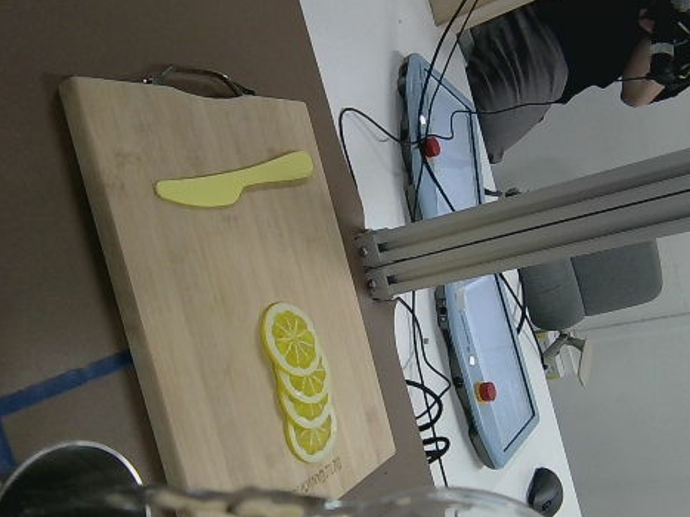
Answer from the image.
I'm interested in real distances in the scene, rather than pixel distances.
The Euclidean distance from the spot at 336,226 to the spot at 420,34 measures 674 mm.
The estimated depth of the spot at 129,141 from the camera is 445 mm.
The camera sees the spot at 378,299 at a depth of 653 mm.
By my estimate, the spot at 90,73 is 456 mm from the camera.
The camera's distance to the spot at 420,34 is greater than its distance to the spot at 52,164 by 756 mm.
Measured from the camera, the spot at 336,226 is 612 mm away.
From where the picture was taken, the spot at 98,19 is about 471 mm away.
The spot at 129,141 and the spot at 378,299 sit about 290 mm from each other.
